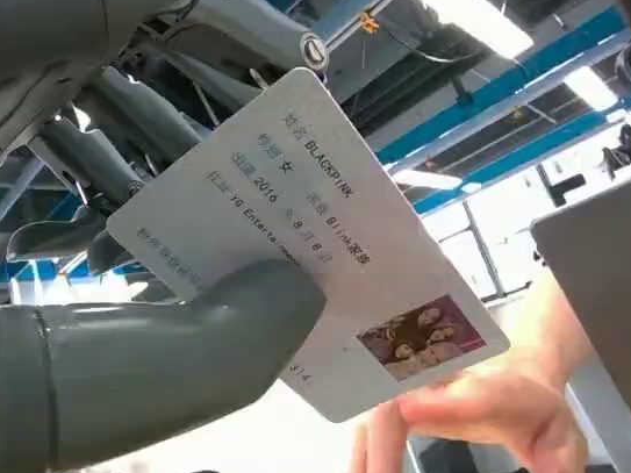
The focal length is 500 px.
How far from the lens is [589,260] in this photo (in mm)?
221

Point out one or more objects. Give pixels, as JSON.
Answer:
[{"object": "white card", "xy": [316, 248]}]

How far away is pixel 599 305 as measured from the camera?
22.4 centimetres

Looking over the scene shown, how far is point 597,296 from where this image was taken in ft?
0.73

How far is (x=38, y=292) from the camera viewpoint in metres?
4.23
